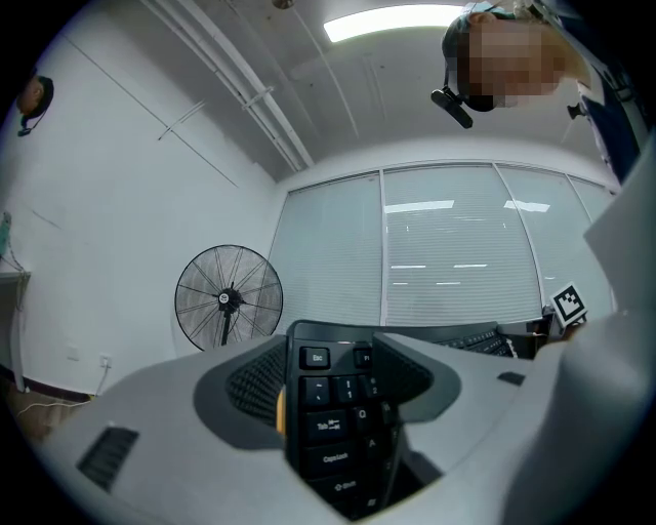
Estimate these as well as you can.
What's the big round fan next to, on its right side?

The fan is next to the windows with the closed blinds.

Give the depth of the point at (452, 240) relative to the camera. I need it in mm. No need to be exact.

862 millimetres

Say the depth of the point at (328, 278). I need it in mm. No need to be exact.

1131 millimetres

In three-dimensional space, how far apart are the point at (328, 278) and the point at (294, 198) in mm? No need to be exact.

1028 millimetres

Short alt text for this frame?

Gripper holding a black keyboard, indoors

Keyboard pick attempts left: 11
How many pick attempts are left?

11 attempts

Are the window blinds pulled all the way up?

No, the blinds are down over the windows.

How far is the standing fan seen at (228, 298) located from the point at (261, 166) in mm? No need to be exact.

1548 millimetres

